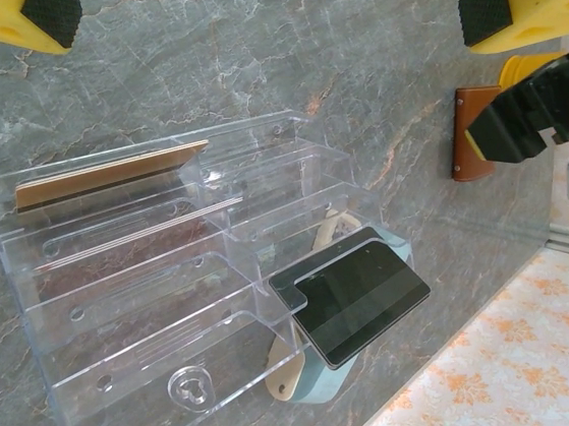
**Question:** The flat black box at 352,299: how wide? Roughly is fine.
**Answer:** 55 mm

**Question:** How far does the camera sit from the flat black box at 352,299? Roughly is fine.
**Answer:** 215 mm

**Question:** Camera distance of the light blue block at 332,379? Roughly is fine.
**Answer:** 291 mm

